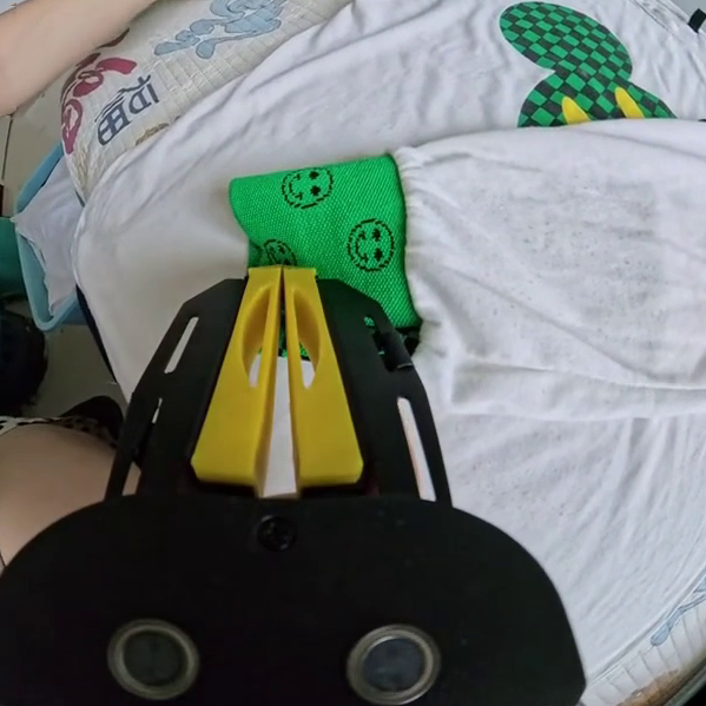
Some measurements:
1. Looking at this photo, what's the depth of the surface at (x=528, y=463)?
214 mm.
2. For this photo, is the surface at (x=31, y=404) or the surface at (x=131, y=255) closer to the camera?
The surface at (x=131, y=255).
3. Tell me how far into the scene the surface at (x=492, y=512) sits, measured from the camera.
214 mm.
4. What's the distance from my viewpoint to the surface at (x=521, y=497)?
212 mm.
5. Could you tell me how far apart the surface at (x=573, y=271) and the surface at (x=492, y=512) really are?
175 mm.
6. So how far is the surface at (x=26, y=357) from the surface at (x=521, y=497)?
1657 mm.
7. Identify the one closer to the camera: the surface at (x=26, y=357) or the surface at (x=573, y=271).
The surface at (x=573, y=271).
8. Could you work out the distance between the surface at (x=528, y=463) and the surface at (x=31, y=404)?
1803 mm.
